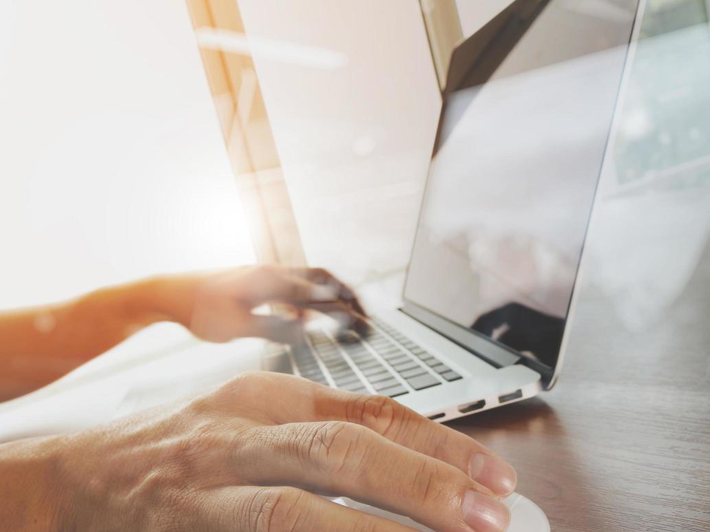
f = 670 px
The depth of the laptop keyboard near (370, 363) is 49.2 cm.
